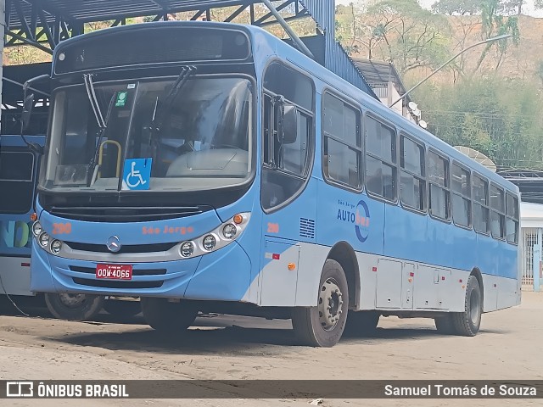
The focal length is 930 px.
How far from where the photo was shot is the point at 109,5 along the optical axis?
1828 cm

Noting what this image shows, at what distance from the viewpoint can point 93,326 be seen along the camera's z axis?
12430 mm

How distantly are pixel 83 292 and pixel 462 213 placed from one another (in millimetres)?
8706

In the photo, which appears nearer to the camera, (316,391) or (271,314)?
(316,391)

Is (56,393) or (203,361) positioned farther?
(203,361)

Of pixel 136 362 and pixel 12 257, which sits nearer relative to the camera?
pixel 136 362

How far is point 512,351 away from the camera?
12867 mm

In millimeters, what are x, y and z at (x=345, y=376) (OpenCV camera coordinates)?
(658, 1529, 8234)

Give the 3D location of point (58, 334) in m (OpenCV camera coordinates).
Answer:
(-2.51, 1.55, 11.00)

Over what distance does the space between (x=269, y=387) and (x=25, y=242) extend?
8201 mm

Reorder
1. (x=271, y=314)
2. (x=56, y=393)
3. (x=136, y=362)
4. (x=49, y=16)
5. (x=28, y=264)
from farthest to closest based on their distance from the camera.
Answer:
(x=49, y=16), (x=28, y=264), (x=271, y=314), (x=136, y=362), (x=56, y=393)

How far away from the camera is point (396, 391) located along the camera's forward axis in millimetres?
7723

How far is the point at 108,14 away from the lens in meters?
19.0

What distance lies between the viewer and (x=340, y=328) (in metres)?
10.6

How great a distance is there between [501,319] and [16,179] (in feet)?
42.8

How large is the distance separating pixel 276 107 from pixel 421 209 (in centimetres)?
507

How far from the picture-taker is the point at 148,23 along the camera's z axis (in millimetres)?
9508

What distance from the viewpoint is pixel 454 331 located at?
53.3ft

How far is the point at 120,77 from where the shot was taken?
9.23 metres

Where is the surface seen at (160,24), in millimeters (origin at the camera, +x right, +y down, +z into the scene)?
(-1109, -1798, 9312)

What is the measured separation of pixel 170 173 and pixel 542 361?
18.3 feet

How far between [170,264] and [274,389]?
1936 millimetres

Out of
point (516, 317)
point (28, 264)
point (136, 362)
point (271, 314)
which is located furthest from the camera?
point (516, 317)
